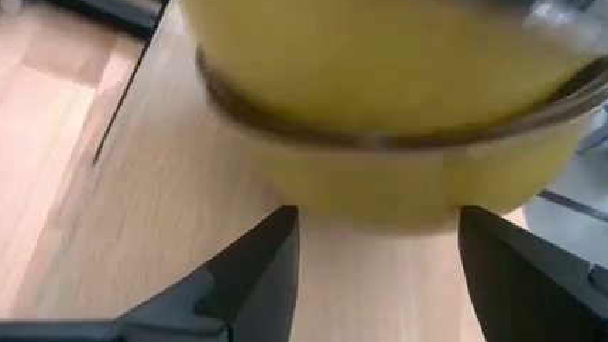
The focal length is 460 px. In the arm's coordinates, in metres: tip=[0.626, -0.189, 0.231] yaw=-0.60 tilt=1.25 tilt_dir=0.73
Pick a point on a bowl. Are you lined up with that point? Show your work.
Bowl: at (438, 84)
Spot straight below the gripper: (375, 235)
Offset right in the picture ≈ -0.014 m (measured in the arm's xy plane; from this camera angle, the point appears right of the landing spot)
Offset up in the picture ≈ 0.008 m
Picture right, in the arm's axes = (cos(yaw), sin(yaw)) = (cos(-0.60), sin(-0.60)) = (0.825, -0.565)
Picture up, in the arm's axes = (-sin(yaw), cos(yaw)) = (0.565, 0.825)
Move = offset right × picture right + offset up × picture up = -0.014 × (0.825, -0.565) + 0.008 × (0.565, 0.825) = (-0.007, 0.015) m
Goal = tip + move = (0.626, -0.189) + (-0.007, 0.015) = (0.619, -0.174) m
Distance to move = √((-0.007)² + 0.015²) = 0.017 m
Lined up (within 0.02 m)? 0.017 < 0.02, so yes
